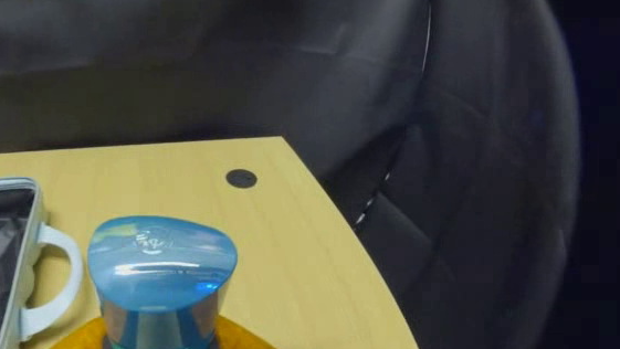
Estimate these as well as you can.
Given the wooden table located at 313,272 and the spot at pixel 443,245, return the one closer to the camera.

wooden table located at 313,272

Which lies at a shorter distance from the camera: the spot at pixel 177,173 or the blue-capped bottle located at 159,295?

blue-capped bottle located at 159,295

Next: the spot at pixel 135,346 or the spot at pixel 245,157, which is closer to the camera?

spot at pixel 135,346

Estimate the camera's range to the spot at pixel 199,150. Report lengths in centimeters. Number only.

71.9

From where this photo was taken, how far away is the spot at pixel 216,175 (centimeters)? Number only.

65.9

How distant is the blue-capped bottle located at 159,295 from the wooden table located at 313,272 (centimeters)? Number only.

45.1

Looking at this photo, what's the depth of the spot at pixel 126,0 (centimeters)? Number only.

53.0

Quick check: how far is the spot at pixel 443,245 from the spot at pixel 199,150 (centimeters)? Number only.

70.4

